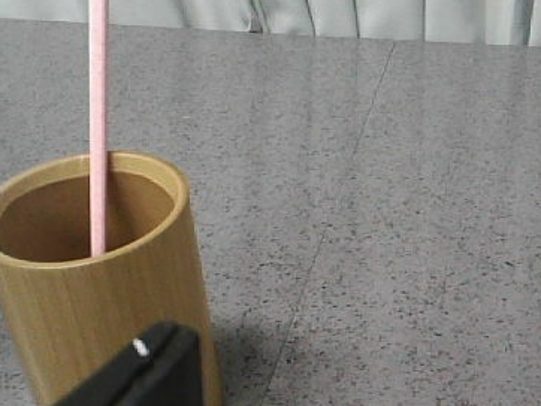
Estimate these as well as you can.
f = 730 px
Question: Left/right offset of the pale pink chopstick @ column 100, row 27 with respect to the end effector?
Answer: left: 11.8 centimetres

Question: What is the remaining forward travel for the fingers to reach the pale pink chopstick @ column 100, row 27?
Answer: 20.6 centimetres

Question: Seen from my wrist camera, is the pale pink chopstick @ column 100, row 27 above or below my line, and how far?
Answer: up: 1.8 centimetres

